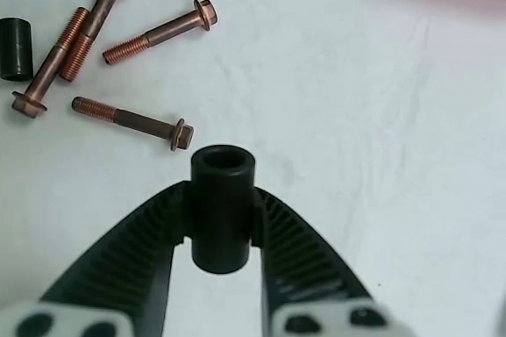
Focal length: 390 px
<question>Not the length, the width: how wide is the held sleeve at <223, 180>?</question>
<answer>Roughly 0.9 in.</answer>
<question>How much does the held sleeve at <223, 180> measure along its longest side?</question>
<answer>Roughly 1.8 in.</answer>
